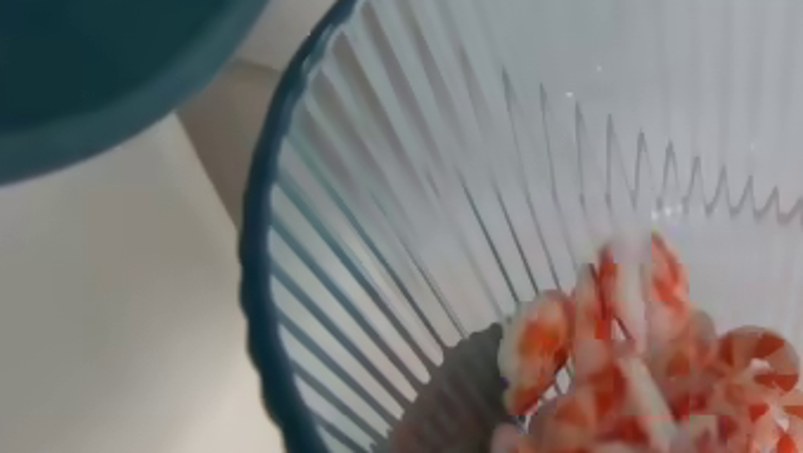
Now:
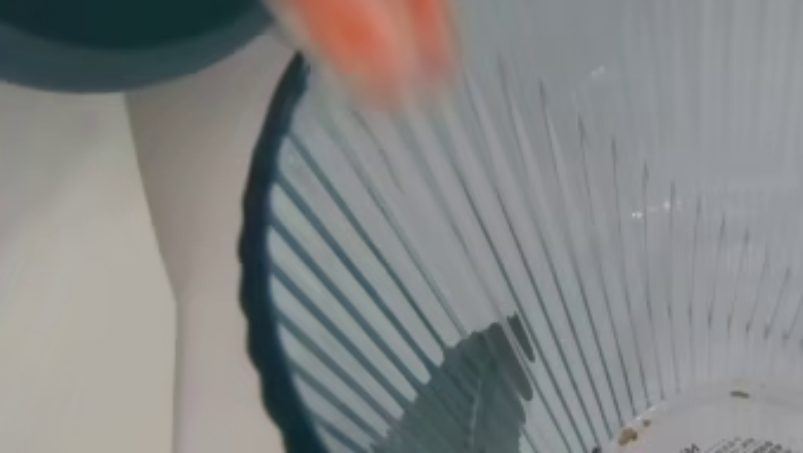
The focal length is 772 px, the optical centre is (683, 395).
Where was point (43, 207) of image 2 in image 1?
[180, 320]
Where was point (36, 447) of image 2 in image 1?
out of view
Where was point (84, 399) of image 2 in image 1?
out of view
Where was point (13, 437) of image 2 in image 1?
out of view
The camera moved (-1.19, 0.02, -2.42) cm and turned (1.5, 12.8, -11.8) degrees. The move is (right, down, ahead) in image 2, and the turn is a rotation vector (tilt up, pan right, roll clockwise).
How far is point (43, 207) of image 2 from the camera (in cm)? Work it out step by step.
Match in image 1: (180, 320)
Lens distortion: too large to triangulate
Depth by eye ≈ 23.5 cm
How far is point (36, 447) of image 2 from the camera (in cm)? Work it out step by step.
Match in image 1: out of view, so can't triangulate
Depth by eye ≈ 30.8 cm
